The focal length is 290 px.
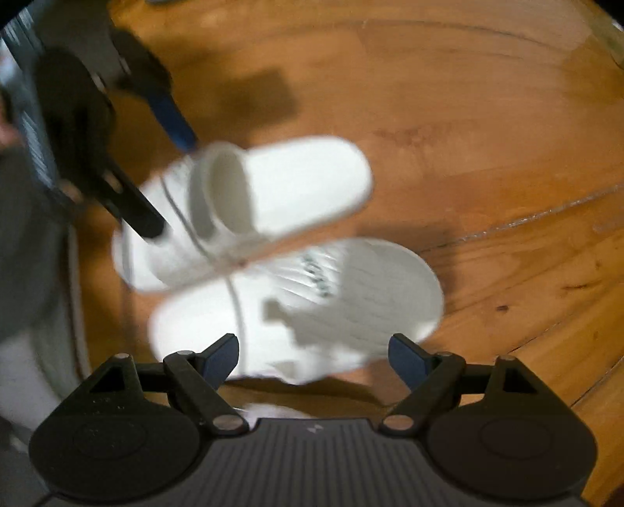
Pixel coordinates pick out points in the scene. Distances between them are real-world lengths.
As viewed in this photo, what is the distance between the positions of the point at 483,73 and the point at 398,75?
168 mm

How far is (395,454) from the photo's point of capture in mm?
46

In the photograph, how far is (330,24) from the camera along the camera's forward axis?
1.107ft

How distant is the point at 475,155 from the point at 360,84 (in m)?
0.182

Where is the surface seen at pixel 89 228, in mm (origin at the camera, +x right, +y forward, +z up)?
(-309, 302, 54)

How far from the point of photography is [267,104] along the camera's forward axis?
1.054 feet

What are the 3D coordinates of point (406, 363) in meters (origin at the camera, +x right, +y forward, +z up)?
(0.035, 0.105, -0.037)

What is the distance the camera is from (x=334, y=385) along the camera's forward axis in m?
0.292

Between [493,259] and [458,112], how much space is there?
8.20 inches

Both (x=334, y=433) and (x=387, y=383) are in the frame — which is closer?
(x=334, y=433)

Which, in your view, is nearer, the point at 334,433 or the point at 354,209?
the point at 334,433

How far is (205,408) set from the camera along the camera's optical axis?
0.060 metres

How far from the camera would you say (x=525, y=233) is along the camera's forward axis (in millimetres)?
312

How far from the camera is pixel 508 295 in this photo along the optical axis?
304mm

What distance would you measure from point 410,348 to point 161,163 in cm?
34.9

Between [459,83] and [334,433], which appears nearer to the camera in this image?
[334,433]

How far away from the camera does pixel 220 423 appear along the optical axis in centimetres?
5.5

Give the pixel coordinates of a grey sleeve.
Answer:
[27, 234]
